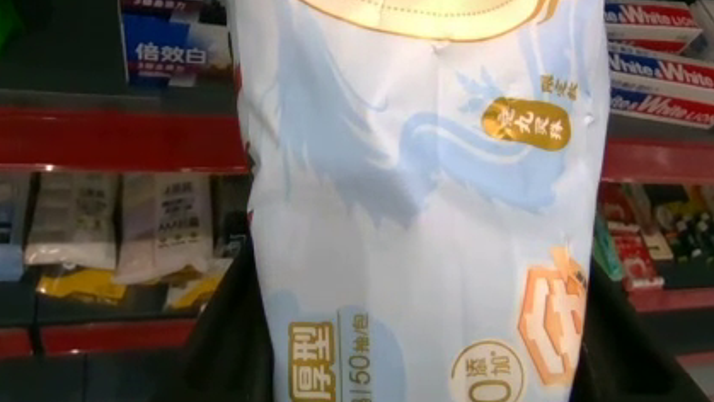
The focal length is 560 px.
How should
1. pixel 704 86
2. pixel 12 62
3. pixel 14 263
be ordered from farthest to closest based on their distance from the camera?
pixel 14 263 → pixel 704 86 → pixel 12 62

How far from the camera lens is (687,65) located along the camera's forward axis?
465 millimetres

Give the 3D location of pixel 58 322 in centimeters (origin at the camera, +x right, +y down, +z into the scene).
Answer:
(-36.3, 14.9, 66.8)

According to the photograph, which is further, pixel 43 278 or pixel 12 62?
pixel 43 278

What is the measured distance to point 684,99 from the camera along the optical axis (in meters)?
0.47

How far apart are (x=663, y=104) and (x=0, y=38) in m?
0.48

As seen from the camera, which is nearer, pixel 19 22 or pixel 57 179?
pixel 19 22

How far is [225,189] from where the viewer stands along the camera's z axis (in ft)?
2.35

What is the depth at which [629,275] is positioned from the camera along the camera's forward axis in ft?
2.99

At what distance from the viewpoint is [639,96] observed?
17.98 inches

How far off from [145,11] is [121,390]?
875mm

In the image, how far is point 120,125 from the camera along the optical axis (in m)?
0.34

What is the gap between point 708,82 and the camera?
46.5 cm

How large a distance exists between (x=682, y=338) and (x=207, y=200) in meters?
1.15

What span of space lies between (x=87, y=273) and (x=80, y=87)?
413 mm

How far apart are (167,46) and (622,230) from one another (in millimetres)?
852

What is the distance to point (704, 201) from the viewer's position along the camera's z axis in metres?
1.05

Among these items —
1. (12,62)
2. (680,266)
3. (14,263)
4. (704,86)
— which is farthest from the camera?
(680,266)

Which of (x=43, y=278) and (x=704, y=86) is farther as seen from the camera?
(x=43, y=278)

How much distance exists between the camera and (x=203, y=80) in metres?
0.36

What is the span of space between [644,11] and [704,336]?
42.89 inches

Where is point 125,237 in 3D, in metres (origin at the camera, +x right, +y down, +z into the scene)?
(-0.290, 0.047, 0.696)

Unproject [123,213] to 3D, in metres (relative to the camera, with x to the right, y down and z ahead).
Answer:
(-0.302, 0.018, 0.720)
